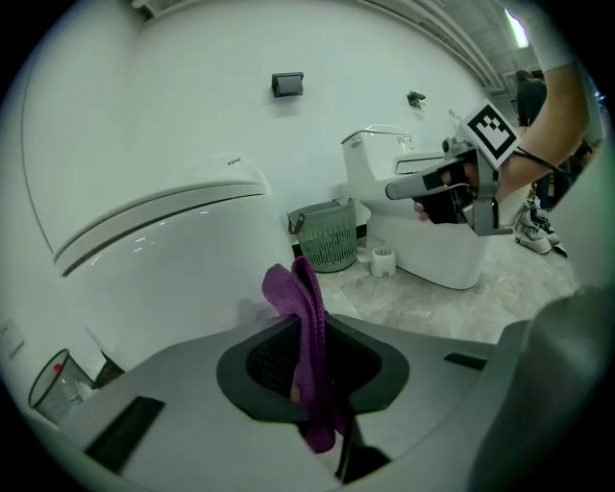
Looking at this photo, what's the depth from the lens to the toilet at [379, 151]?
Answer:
Around 545 mm.
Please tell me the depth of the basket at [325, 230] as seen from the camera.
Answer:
Around 618 mm.
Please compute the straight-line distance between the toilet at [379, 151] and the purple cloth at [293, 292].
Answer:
Around 714 mm.
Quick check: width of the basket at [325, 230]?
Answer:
Around 279 mm.
